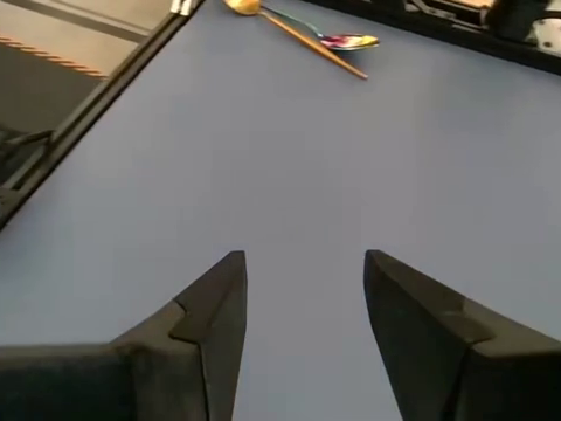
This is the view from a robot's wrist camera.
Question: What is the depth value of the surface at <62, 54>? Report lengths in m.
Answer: It's about 0.352 m away.

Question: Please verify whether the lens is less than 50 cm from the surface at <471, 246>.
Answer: Yes.

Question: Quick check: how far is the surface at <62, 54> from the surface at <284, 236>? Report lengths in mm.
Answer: Just about 281 mm.

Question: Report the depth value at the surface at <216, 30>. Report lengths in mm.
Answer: Roughly 411 mm from the viewpoint.

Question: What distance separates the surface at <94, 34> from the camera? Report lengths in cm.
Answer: Roughly 37.6 cm.

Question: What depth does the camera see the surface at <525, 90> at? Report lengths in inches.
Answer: Maybe 16.8 in.

